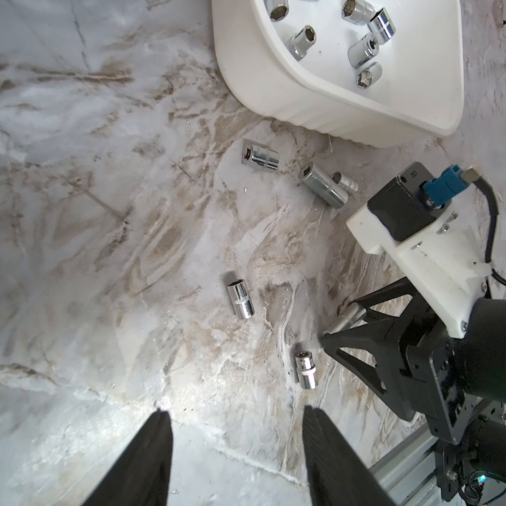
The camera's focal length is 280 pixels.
Which of the short socket at (363,49) or the long socket at (312,176) is nearest the gripper's fingertips?
=> long socket
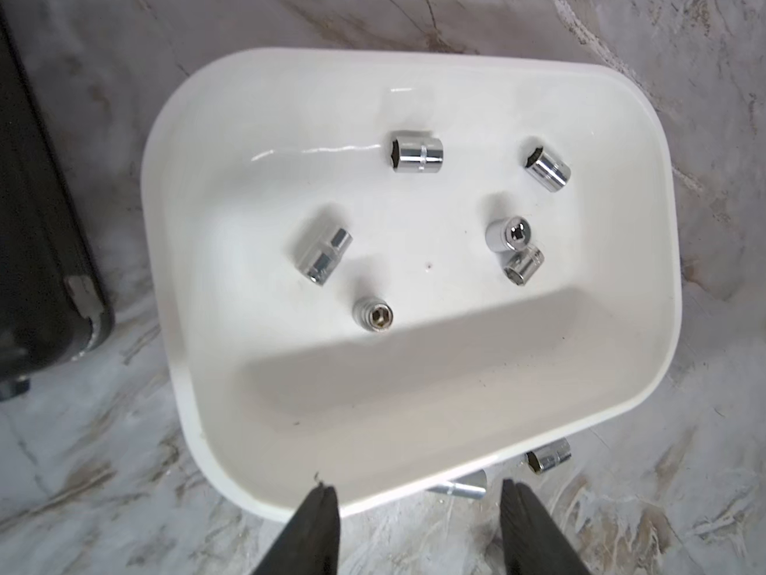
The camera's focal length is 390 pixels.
Which of the cylindrical chrome socket at (415,153) or the small socket at (372,310) is nearest the gripper's fingertips?
=> small socket
